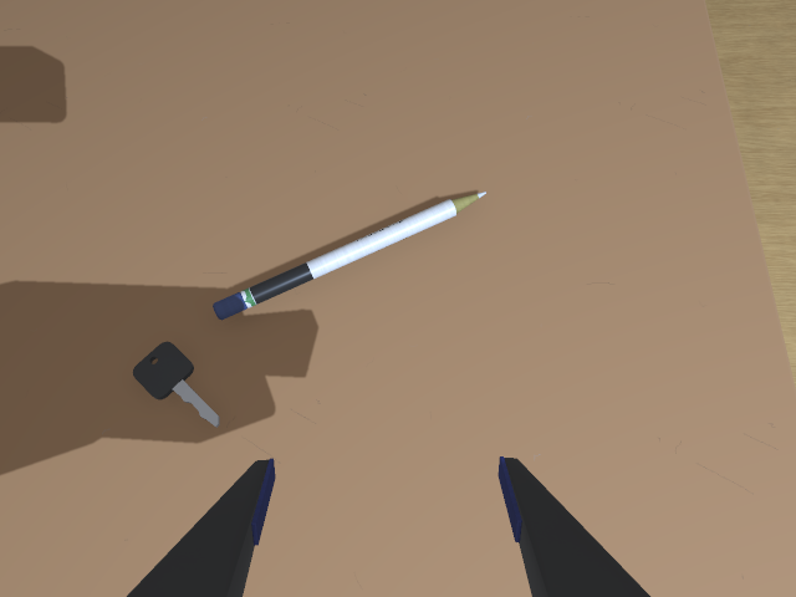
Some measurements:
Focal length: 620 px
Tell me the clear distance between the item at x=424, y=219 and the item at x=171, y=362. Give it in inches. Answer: 0.9 in
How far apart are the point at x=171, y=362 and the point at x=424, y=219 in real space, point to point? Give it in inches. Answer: 5.6 in
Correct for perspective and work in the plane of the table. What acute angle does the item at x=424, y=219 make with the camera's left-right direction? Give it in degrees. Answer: 25 degrees
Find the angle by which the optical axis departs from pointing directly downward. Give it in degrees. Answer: 29 degrees
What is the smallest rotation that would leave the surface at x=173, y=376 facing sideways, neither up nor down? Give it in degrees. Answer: 89 degrees
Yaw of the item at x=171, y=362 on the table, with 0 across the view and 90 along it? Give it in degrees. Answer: 42 degrees
